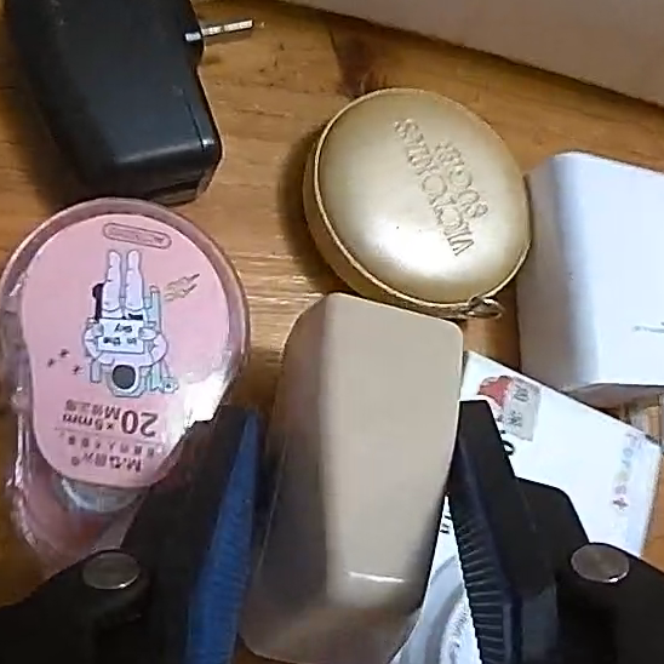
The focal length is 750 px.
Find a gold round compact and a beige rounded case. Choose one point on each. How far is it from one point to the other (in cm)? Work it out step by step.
Gold round compact: at (422, 196), depth: about 15.5 cm
Beige rounded case: at (355, 469), depth: about 10.2 cm
Offset in the image plane: about 4.3 cm
Depth offset = 15.5 - 10.2 = 5.3 cm
Total distance = sqrt(offset in the image plane^2 + depth offset^2) = sqrt(4.3^2 + 5.3^2) = 6.8 cm
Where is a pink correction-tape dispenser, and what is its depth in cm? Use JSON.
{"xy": [113, 360], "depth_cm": 12.0}
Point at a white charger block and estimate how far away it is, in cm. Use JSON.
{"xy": [622, 275], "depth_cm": 15.7}
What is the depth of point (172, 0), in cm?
14.2
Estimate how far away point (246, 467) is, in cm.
10.5
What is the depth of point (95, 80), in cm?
13.1
